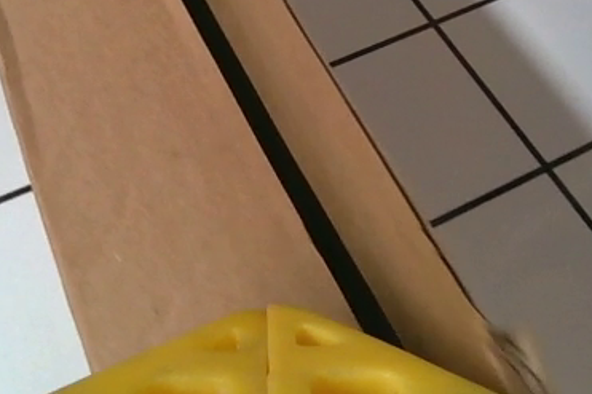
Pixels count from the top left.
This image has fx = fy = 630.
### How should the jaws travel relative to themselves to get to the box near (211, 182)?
1.1 cm left; 0.4 cm up; 3.8 cm forward

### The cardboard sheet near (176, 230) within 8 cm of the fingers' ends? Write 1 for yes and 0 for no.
1

